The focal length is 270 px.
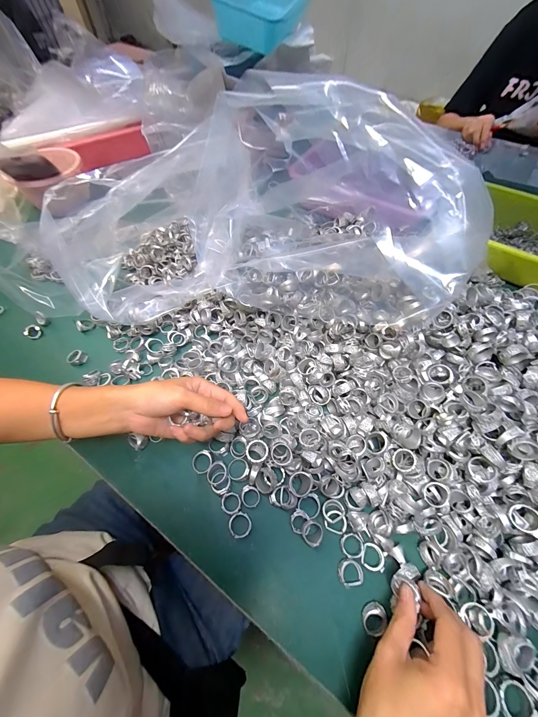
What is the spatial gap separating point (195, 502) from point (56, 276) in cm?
47.7

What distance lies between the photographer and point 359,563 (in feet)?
0.906

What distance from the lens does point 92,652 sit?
199mm

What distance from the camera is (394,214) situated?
47.4 centimetres

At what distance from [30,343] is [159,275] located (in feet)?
0.750

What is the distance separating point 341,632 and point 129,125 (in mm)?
966

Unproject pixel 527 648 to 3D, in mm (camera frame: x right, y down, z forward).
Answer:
(228, 256, 236)

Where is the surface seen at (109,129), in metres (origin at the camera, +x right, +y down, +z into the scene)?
(-0.371, -0.531, 0.623)

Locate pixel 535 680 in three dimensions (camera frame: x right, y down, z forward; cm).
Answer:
(23.1, 28.0, 23.3)

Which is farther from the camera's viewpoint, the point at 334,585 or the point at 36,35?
the point at 36,35

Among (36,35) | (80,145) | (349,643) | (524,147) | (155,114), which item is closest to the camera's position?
(349,643)

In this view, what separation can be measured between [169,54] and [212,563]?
1.057m

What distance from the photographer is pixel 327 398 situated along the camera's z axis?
13.58 inches

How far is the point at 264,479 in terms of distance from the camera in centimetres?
31.2

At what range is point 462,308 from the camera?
12.72 inches

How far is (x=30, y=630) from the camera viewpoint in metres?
0.183

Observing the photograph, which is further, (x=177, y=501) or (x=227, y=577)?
(x=177, y=501)

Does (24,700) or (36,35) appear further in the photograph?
(36,35)

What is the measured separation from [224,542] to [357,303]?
34.6 cm

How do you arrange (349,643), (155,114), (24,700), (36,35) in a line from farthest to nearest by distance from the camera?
(36,35)
(155,114)
(349,643)
(24,700)

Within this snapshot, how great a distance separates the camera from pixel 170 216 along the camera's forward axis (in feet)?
1.704

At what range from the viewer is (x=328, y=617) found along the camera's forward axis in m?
0.264

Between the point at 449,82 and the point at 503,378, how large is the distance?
2.237 metres
